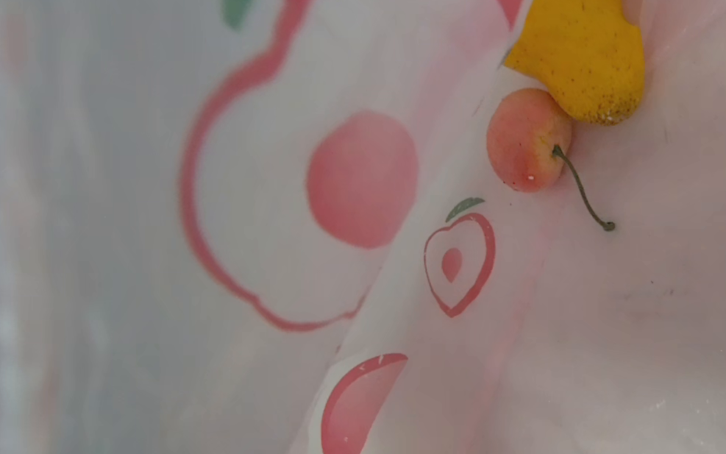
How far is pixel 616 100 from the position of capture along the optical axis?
160mm

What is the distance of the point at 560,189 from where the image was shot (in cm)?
18.9

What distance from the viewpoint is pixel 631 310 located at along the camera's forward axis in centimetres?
15.6

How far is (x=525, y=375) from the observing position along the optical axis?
19.1cm

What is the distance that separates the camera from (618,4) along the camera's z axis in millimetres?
159

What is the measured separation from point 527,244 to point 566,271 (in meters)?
0.023

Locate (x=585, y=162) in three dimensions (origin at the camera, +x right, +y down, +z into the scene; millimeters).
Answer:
(88, -24, 181)

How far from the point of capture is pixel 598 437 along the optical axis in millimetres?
160

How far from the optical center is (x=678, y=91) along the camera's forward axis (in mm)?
152

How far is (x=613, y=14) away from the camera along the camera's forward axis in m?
0.157

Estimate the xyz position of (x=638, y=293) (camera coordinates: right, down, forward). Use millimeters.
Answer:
(95, 22, 155)

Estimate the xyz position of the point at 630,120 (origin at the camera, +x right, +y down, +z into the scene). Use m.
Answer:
(0.100, -0.037, 0.167)

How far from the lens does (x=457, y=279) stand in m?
0.230
